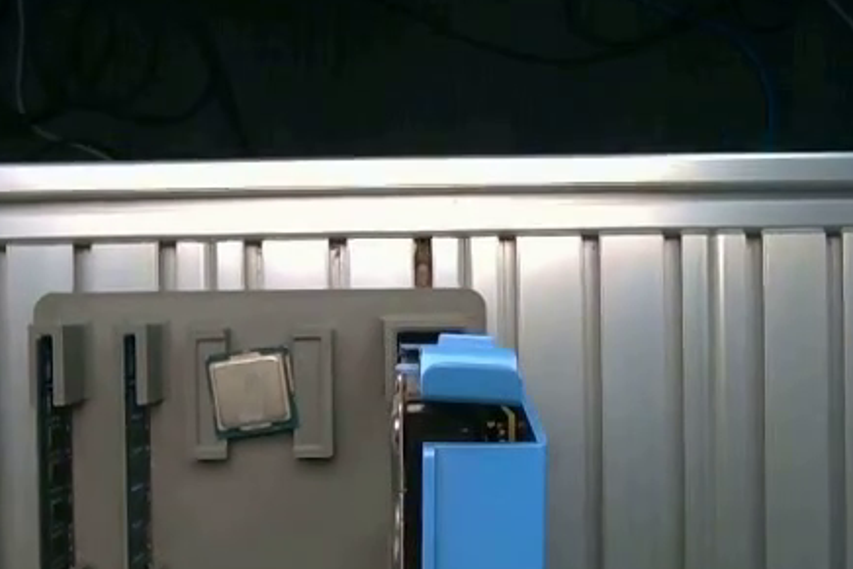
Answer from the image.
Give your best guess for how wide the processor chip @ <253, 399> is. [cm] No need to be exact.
4 centimetres
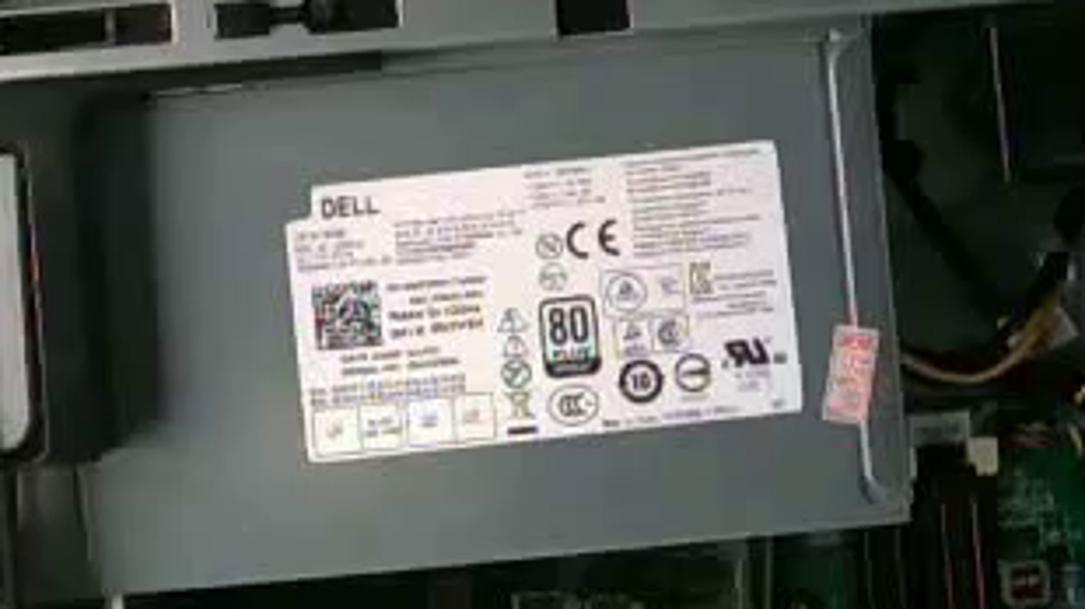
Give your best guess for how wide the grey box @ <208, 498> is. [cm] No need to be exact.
8 centimetres
